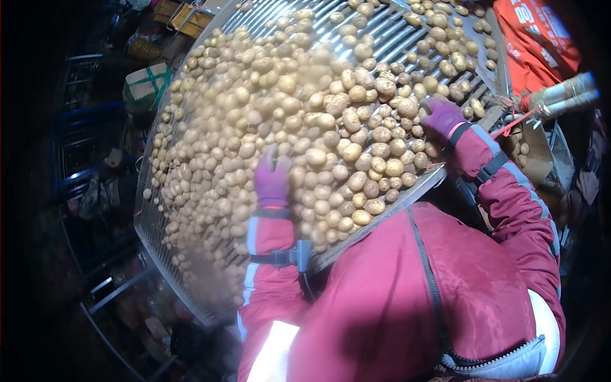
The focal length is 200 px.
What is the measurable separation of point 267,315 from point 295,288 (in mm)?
97

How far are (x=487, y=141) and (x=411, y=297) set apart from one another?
30.3 centimetres

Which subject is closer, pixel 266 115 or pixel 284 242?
pixel 284 242

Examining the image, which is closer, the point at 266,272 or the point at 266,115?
the point at 266,272

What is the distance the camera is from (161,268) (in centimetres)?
101.0

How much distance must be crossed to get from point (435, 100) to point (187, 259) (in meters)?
1.22

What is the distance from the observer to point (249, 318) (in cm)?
27.2

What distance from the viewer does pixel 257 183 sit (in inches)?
15.77

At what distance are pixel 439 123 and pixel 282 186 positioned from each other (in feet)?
1.18

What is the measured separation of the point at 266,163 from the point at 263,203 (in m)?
0.09

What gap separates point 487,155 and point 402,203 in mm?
247

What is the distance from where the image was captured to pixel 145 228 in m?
0.99

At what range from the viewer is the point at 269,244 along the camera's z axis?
360mm

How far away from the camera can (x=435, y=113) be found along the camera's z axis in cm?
34.2

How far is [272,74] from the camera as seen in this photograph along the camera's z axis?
443mm

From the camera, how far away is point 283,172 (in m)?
0.41

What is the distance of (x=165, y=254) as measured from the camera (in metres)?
0.97

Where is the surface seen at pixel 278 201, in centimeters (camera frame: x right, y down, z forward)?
(-7.7, 1.1, 39.3)

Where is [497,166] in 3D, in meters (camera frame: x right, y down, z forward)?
(0.319, -0.052, 0.229)

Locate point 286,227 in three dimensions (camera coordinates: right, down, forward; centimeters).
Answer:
(-5.8, 6.3, 37.7)
